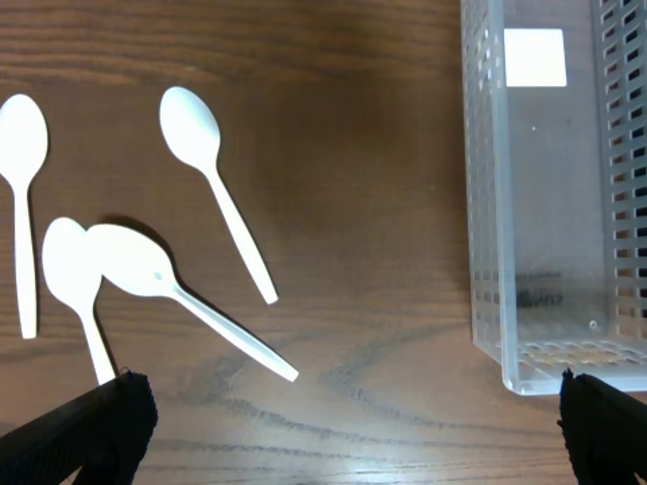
Point (522, 96) lies at roughly 12 inches from the camera.
The distance between the lens and point (418, 271) is 12 inches.
The direct distance between point (418, 271) and point (43, 142) works out to 11 inches.
Taking depth into account, point (516, 33) and point (45, 42) are 13 inches apart.
The distance from the camera to point (45, 42) is 13 inches.
Point (522, 96) and point (601, 189) are 4 inches apart.
